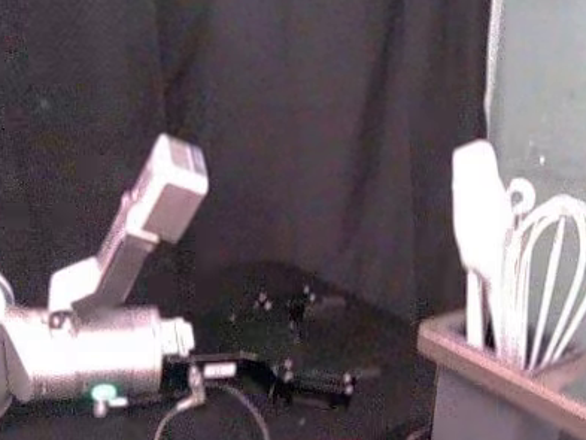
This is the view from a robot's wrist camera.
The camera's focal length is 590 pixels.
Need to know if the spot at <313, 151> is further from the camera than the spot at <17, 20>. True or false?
true
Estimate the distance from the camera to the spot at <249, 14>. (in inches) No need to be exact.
about 32 inches
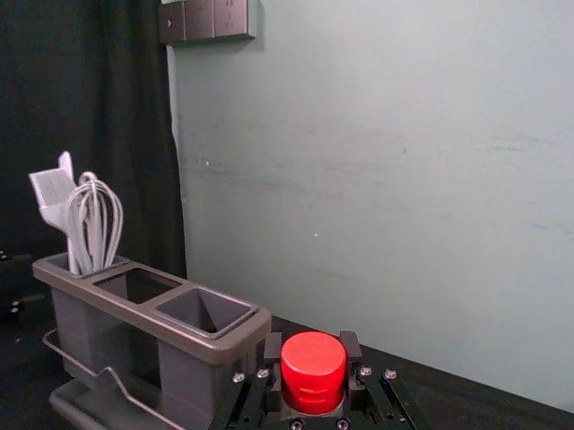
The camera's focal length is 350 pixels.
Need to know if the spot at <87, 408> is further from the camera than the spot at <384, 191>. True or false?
false
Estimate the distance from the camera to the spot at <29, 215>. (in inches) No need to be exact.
about 32 inches
